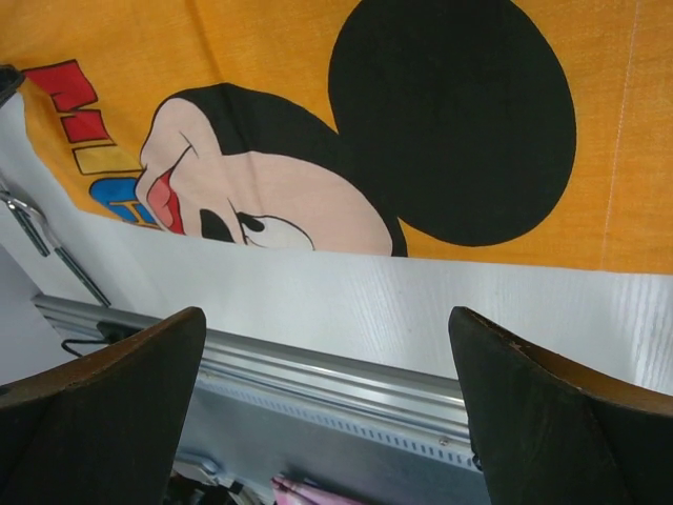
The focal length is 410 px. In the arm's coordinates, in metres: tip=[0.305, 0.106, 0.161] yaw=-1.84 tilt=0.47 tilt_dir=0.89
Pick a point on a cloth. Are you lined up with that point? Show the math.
Cloth: pixel (263, 42)
Going straight down, the gripper lands at: (430, 152)
Error right in the image ~ -0.112 m
Error up in the image ~ 0.051 m
Image right, in the arm's axes = (cos(yaw), sin(yaw)) = (cos(-1.84), sin(-1.84)) = (-0.266, -0.964)
Image up, in the arm's axes = (-sin(yaw), cos(yaw)) = (0.964, -0.266)
Move = error right * image right + error up * image up = -0.112 * (-0.266, -0.964) + 0.051 * (0.964, -0.266) = (0.079, 0.094) m
Goal = tip + move = (0.305, 0.106) + (0.079, 0.094) = (0.384, 0.200) m
Length of the move = sqrt(0.079**2 + 0.094**2) = 0.123 m
Lined up (within 0.02 m)? 0.123 >= 0.02, so no
